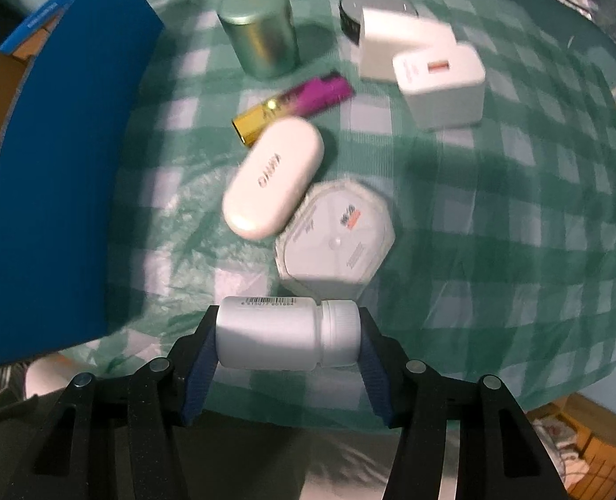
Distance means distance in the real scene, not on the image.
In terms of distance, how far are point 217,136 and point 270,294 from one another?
0.11 m

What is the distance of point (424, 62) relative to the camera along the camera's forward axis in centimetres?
10.8

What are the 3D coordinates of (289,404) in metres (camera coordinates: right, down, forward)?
(-0.010, 0.098, 0.154)

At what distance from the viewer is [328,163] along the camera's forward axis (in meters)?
0.16

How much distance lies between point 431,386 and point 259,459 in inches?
6.44

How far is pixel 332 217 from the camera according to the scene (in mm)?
137

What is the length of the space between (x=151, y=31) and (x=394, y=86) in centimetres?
21.9

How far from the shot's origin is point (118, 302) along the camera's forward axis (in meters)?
0.16

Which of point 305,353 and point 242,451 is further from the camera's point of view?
point 242,451

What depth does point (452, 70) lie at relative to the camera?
0.10m

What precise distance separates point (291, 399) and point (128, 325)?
0.411ft

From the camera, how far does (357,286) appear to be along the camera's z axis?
0.14 metres

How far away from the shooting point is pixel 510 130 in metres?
0.15

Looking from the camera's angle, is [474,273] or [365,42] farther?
[474,273]

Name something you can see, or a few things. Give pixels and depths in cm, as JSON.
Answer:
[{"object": "white bottle", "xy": [272, 334], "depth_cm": 9.8}]

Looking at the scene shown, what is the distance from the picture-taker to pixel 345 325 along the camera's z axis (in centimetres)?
10.5

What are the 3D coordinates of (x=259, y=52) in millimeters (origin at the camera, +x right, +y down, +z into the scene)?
(-28, -121, 135)
